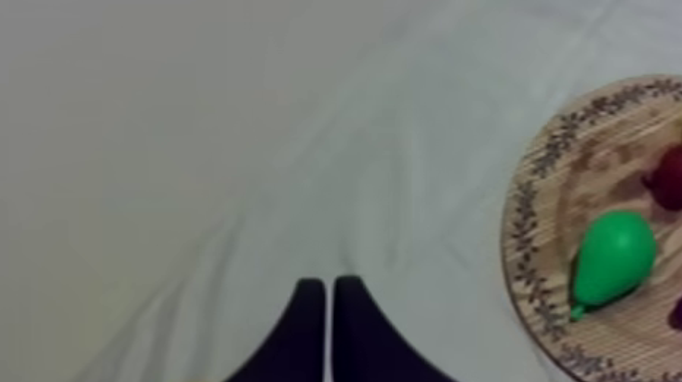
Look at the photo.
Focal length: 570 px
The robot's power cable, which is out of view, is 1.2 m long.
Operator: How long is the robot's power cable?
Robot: The robot's power cable is 1.2 m long.
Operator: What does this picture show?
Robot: A dark two-fingered gripper is over a pale, wrinkled cloth, with a round tan plate at the right holding a green pear-shaped object and some red items.
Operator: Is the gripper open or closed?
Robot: Closed, or very nearly so.
Operator: Estimate the distance from the camera to point (473, 297).
Robot: It's about 51.2 centimeters away.
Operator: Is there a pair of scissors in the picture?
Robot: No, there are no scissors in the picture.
Operator: Checking: how far is the pear at pixel (613, 259) from my camera right now?
Robot: Roughly 42.1 centimeters.
Operator: What's the distance from my viewpoint to point (286, 78)?
Robot: Its depth is about 62.6 centimeters.
